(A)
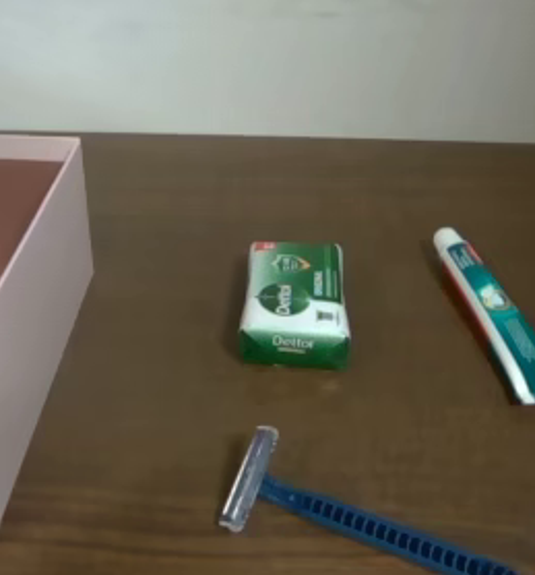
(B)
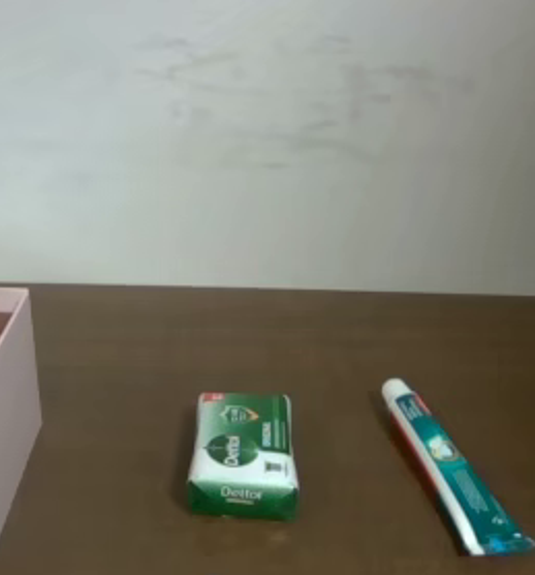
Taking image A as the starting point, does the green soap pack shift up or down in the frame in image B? down
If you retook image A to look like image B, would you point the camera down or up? up
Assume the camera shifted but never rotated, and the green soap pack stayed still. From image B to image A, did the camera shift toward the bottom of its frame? yes
